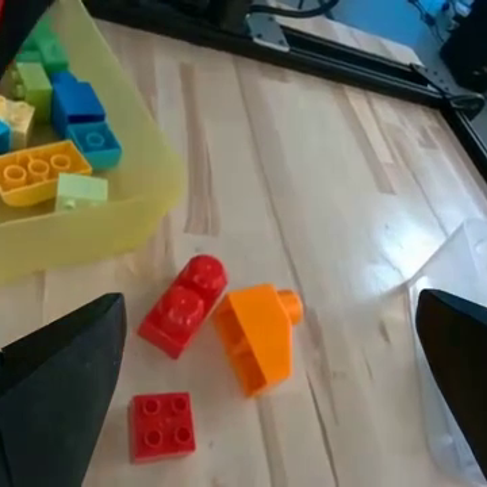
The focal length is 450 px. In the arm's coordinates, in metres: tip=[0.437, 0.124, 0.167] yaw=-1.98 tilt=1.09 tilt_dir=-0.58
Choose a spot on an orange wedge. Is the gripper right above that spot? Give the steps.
Orange wedge: at (257, 332)
Going straight down, the gripper lands at: (158, 476)
Error right in the picture ≈ 0.047 m
Error up in the picture ≈ 0.081 m
Picture right, in the arm's axes = (cos(yaw), sin(yaw)) = (cos(-1.98), sin(-1.98)) = (-0.398, -0.917)
Picture up, in the arm's axes = (-sin(yaw), cos(yaw)) = (0.917, -0.398)
Move = error right × picture right + error up × picture up = 0.047 × (-0.398, -0.917) + 0.081 × (0.917, -0.398) = (0.056, -0.075) m
New position = tip + move = (0.437, 0.124) + (0.056, -0.075) = (0.493, 0.049) m
Distance to move = √(0.056² + (-0.075)²) = 0.094 m
Lined up (within 0.02 m)? 0.094 ≥ 0.02, so no
